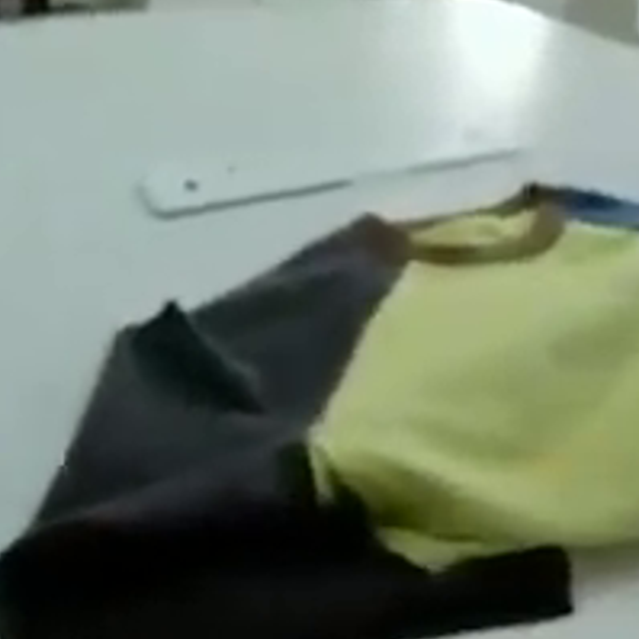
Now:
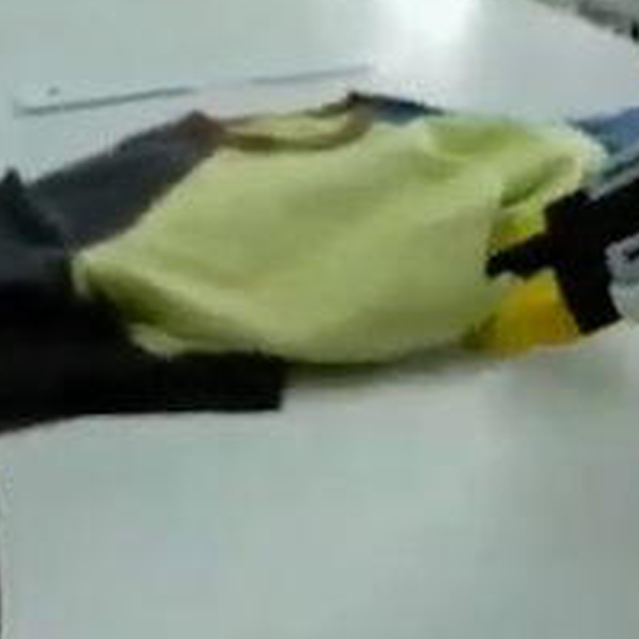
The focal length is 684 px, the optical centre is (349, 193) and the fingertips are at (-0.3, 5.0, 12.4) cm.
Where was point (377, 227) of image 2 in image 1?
out of view
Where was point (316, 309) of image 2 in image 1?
[609, 485]
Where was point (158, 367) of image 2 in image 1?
[435, 586]
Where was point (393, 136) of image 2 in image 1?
[623, 252]
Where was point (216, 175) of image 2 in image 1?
[418, 300]
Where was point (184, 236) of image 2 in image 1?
[431, 397]
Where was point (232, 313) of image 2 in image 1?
[517, 508]
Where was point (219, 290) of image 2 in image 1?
[496, 472]
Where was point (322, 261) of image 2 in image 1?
[605, 421]
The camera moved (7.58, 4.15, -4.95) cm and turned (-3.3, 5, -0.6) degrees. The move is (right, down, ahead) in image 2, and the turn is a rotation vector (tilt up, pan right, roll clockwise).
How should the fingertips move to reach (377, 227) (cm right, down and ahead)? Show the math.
In image 1: out of view, so can't triangulate
Estimated depth ≈ 27.8 cm
Right of the camera = (x − centre x) × depth ÷ focal length = (377 − 349) × 27.8 ÷ 684 = 1.1 cm
Down from the camera = (y − centre y) × depth ÷ focal length = (227 − 193) × 27.8 ÷ 684 = 1.4 cm
From the fingertips = (right, down, depth) − fingertips = (1.1, 1.4, 27.8) − (-0.3, 5.0, 12.4) = (1.4, -3.6, 15.4) cm
Between the fingers? no
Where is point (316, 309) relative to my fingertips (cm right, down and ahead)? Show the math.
In image 1: (609, 485)
Lens distortion: too large to triangulate
Estimated depth ≈ 25.1 cm
Right of the camera = (x − centre x) × depth ÷ focal length = (316 − 349) × 25.1 ÷ 684 = -1.2 cm
Down from the camera = (y − centre y) × depth ÷ focal length = (309 − 193) × 25.1 ÷ 684 = 4.3 cm
From the fingertips = (right, down, depth) − fingertips = (-1.2, 4.3, 25.1) − (-0.3, 5.0, 12.4) = (-0.9, -0.7, 12.7) cm
Between the fingers? no
